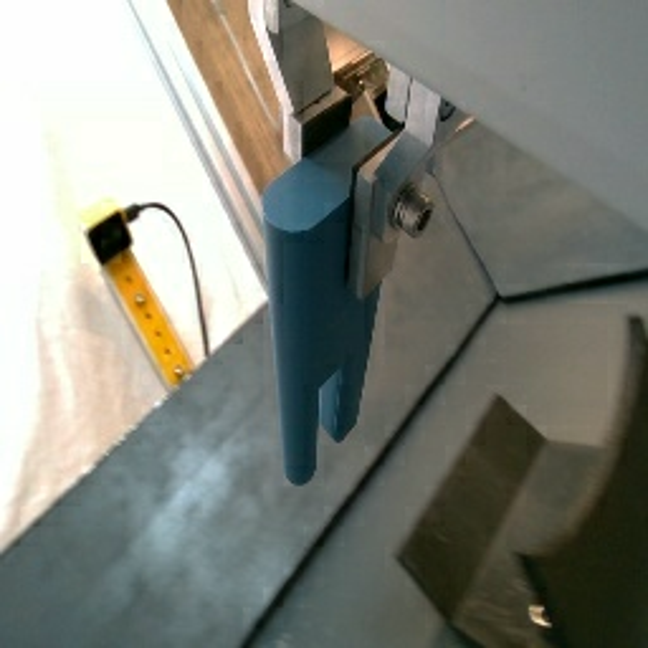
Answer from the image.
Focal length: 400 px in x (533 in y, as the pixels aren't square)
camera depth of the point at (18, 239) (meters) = 0.449
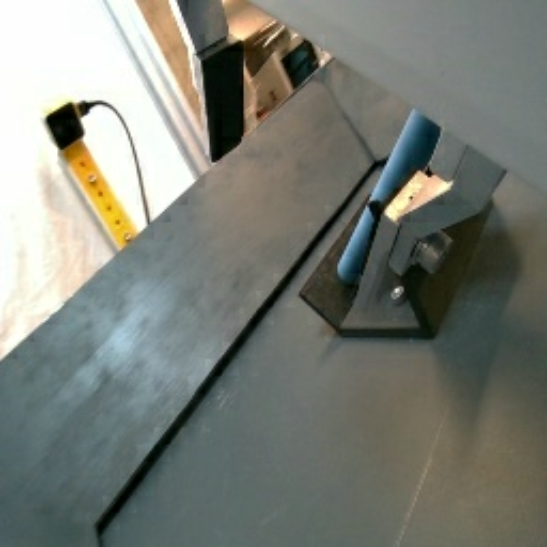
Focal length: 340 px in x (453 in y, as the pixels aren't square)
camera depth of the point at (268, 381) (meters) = 0.295
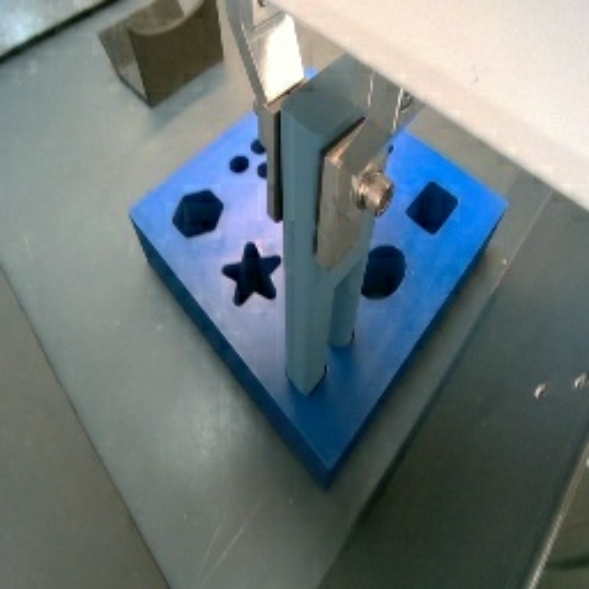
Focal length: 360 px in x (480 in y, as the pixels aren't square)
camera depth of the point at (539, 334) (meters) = 0.202
